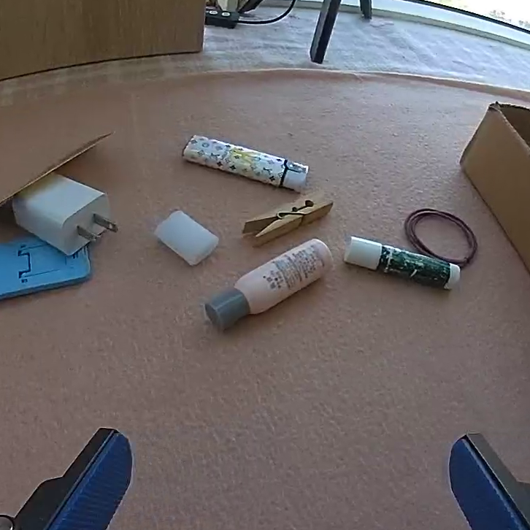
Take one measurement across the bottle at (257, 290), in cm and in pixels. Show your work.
Actual size ≈ 7.2 cm
Endpoints: (208, 319), (329, 250)
Size in the image = √((329 − 208)² + (319 − 250)²) = 139 px
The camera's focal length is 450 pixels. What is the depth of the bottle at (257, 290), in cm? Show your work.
Depth = focal length × actual size / size in the image = 450 × 7.2 / 139 = 23.3 cm
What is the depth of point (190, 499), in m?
0.173
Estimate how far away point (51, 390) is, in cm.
18.3
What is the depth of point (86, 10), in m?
0.288
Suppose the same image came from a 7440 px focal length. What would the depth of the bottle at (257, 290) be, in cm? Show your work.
Depth = focal length × actual size / size in the image = 7440 × 7.2 / 139 = 385.4 cm
